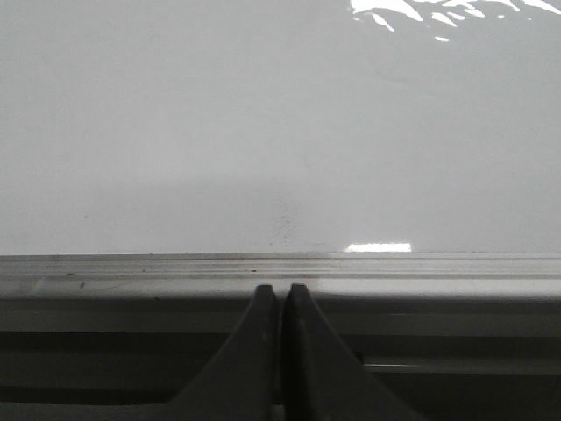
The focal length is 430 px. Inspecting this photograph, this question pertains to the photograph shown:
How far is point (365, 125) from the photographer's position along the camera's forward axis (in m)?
0.193

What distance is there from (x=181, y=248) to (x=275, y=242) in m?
0.043

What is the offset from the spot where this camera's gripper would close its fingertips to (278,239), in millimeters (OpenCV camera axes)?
(-1, -13, 76)

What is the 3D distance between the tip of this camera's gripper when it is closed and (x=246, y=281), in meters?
0.077

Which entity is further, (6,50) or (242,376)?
(6,50)

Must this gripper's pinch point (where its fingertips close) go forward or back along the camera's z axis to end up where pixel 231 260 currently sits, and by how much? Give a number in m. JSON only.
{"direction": "forward", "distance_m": 0.077}

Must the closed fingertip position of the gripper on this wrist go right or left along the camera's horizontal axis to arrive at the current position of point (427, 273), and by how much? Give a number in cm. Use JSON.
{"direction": "right", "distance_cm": 6.2}

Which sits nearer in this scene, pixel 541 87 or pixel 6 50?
pixel 541 87

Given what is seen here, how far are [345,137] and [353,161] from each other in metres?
0.012

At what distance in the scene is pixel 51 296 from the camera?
0.195m

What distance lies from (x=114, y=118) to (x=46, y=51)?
4.9 centimetres

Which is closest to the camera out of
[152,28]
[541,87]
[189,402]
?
[189,402]

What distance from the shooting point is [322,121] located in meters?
0.195

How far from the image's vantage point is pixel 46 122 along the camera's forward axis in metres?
0.208

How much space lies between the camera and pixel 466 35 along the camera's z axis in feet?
0.629

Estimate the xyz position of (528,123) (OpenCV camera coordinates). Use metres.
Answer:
(0.105, -0.030, 0.185)

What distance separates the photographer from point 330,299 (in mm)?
185

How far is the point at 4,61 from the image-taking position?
0.698ft

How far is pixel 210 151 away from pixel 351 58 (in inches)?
3.02

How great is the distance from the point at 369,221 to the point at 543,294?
0.074 m

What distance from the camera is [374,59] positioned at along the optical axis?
19.5 centimetres

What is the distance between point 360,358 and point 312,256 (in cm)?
5.2

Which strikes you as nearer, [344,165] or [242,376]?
[242,376]

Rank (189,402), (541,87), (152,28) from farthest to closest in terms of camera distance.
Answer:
(152,28) → (541,87) → (189,402)

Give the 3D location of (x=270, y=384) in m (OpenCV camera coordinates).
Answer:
(-0.002, 0.032, 0.072)

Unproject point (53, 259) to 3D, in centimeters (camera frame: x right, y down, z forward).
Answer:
(-10.5, 3.0, 20.1)

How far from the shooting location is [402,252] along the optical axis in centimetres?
18.6
